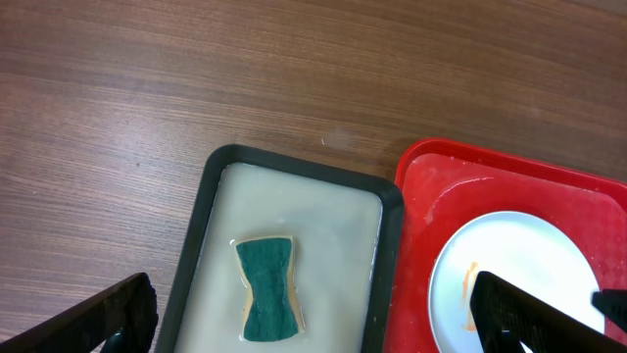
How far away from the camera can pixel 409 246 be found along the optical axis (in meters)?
0.329

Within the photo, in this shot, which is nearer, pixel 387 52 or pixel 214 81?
pixel 214 81

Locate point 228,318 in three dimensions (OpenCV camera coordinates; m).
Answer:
(-0.080, 0.132, 0.296)

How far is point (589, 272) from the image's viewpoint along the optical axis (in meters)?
0.339

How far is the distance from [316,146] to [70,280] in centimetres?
26.7

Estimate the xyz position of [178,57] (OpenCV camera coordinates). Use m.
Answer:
(-0.147, -0.131, 0.345)

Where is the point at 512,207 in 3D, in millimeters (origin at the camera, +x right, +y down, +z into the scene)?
(221, 34, 351)

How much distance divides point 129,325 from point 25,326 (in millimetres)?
298

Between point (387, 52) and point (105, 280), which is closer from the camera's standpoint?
point (105, 280)

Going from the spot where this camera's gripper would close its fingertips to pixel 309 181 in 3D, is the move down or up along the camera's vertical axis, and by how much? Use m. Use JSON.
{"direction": "up", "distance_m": 0.029}

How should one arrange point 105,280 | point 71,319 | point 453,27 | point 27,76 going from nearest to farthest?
1. point 71,319
2. point 105,280
3. point 27,76
4. point 453,27

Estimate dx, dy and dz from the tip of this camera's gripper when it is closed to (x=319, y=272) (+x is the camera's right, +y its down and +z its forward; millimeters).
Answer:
(7, 60, 218)

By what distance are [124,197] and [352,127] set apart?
0.243 m

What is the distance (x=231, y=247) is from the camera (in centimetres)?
30.7

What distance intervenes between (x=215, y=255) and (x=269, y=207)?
0.227 feet

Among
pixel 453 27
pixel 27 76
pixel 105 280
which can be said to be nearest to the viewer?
pixel 105 280

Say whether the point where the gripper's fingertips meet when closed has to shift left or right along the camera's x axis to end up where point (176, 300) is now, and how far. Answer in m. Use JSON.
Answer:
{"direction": "left", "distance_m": 0.117}

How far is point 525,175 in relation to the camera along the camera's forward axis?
359mm

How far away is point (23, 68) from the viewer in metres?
0.324

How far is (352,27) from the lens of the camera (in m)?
0.376

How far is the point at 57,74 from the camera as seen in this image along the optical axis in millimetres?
326

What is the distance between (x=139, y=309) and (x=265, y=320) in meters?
0.208

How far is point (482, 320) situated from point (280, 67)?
1.064 ft

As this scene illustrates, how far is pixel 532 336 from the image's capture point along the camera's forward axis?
0.225 ft

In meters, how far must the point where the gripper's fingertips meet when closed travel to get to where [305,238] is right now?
0.224

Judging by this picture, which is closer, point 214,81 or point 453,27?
point 214,81

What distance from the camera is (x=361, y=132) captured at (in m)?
0.351
